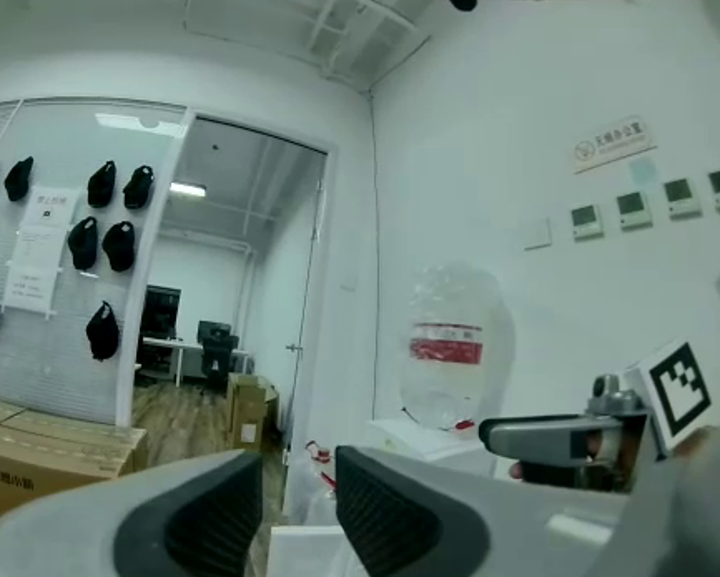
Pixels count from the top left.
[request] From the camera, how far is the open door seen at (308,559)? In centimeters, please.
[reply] Around 58.6 centimeters.
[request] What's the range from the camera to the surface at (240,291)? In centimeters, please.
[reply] Roughly 446.0 centimeters.
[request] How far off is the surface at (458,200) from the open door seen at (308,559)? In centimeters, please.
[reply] Just about 151.1 centimeters.
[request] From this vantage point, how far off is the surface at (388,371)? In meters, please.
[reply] Somewhere near 1.139 meters.
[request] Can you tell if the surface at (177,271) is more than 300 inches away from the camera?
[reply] no
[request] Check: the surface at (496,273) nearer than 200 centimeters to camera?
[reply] yes
